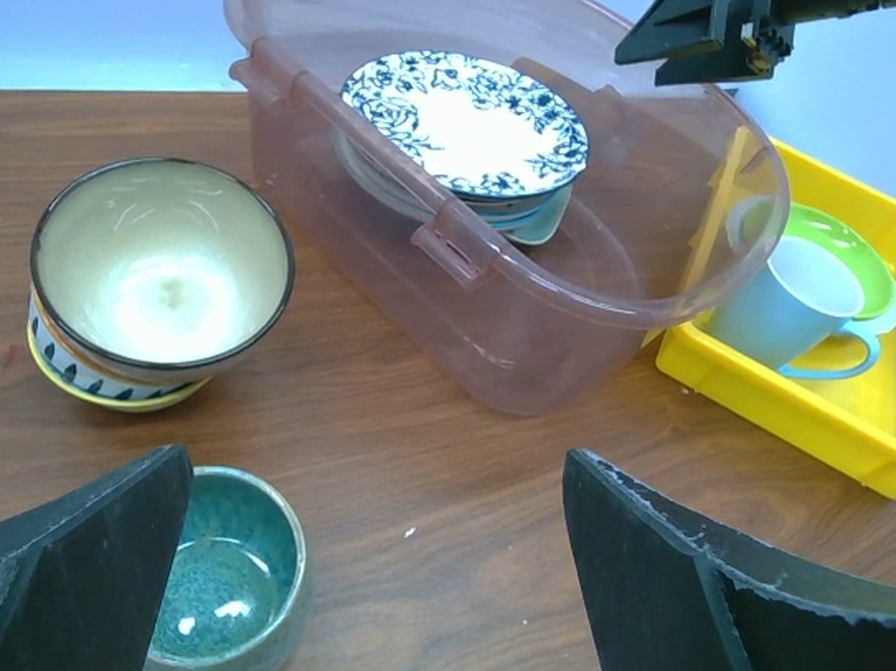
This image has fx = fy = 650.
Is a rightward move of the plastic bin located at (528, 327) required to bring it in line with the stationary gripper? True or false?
False.

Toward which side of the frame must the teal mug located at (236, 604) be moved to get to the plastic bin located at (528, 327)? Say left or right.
Right.

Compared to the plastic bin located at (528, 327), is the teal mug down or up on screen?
Down.

